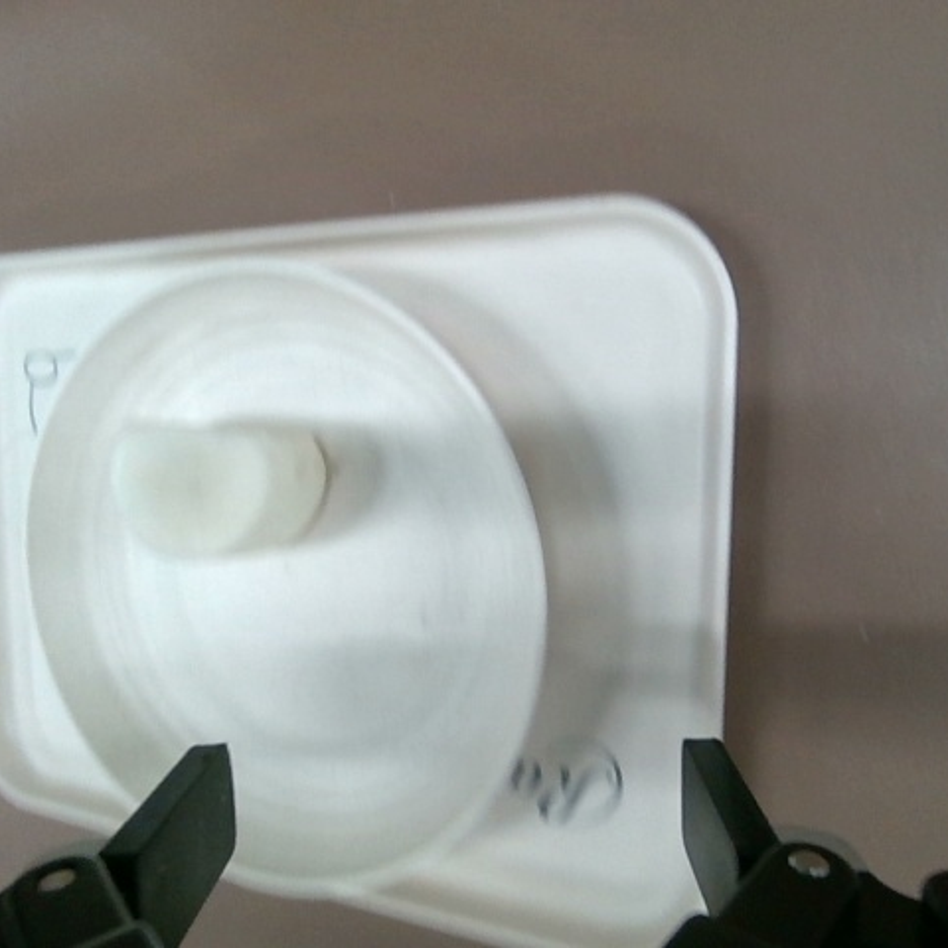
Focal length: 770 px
### How wide does the bun located at (x=224, y=488) measure? A rough figure will do.
4 cm

### depth from camera for the tray located at (x=642, y=395)
A rough figure will do.
21 cm

### How big is the bun located at (x=224, y=488) along its longest side? A rough figure will do.
6 cm

